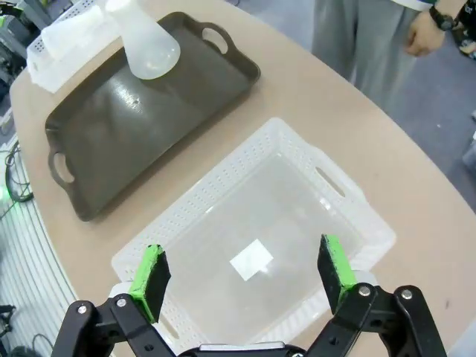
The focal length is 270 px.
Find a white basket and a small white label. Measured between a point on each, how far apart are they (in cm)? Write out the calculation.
White basket: pixel (266, 198), depth ≈ 38.4 cm
Small white label: pixel (251, 260), depth ≈ 36.4 cm
Offset across the image ≈ 8.8 cm
Depth offset = 38.4 − 36.4 = 2.0 cm
Distance = √(offset across the image² + depth offset²) = √(8.8² + 2.0²) = 9.0 cm
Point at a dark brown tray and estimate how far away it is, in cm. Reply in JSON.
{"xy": [120, 120], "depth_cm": 46.2}
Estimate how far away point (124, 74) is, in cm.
49.5
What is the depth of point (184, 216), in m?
0.363
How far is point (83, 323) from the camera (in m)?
0.078
